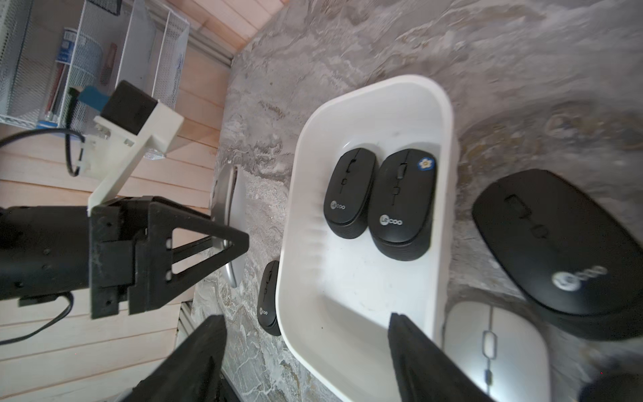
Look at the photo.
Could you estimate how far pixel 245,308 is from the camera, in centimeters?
Estimated at 42.3 cm.
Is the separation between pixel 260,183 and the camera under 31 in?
yep
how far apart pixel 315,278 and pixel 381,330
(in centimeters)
It comes to 9.6 cm.
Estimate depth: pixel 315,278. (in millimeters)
Maybe 291 mm.
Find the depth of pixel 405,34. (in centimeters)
About 26.1 cm from the camera.
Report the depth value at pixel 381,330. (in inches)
Roughly 8.8 in from the viewpoint.
